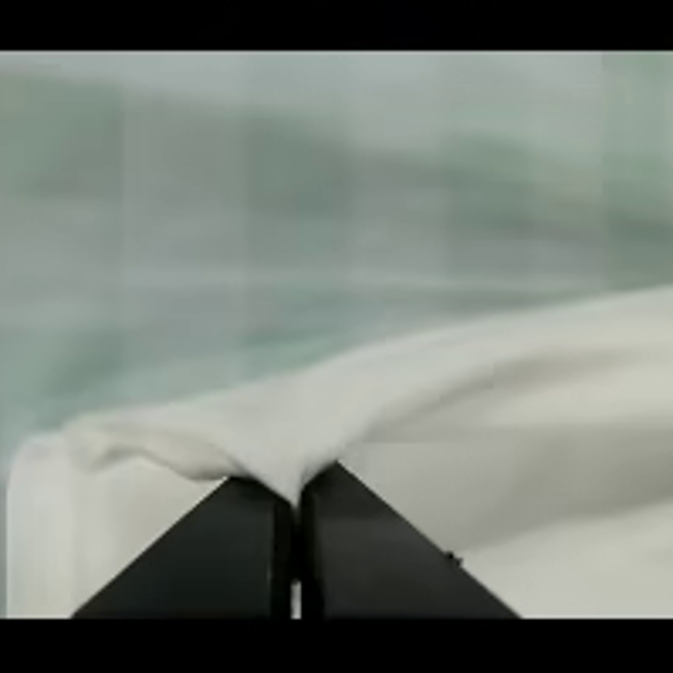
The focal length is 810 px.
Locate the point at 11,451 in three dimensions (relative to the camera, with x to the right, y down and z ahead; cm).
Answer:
(-9.1, 3.2, 22.3)

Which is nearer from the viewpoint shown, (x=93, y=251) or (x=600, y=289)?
(x=93, y=251)

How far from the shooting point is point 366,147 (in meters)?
0.288

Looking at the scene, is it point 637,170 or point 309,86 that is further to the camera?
point 637,170

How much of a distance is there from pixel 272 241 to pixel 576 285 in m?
0.131

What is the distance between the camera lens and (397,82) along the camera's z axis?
29.6 cm

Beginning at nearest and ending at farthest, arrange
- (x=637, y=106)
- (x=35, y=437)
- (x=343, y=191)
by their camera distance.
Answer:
(x=35, y=437)
(x=343, y=191)
(x=637, y=106)

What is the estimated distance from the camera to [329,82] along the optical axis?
0.283 meters

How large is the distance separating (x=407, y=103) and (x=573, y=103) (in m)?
0.081

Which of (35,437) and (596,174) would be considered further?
(596,174)

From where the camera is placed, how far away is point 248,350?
10.21 inches

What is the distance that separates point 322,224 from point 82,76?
89mm

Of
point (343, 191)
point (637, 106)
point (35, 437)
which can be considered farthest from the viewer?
point (637, 106)

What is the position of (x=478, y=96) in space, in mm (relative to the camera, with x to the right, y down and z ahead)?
(54, -92, 313)

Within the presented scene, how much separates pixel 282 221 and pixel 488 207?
8.6cm

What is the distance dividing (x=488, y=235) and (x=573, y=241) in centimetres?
4.2

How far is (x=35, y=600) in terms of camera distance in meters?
0.220

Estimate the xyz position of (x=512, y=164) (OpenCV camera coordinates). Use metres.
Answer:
(0.068, -0.067, 0.317)

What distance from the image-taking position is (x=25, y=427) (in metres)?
0.225

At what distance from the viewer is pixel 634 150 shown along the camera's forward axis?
0.347m

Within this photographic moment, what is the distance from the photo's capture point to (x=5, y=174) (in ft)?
0.755

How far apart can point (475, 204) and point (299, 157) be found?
0.073 meters

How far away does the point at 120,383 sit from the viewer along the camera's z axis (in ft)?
0.783
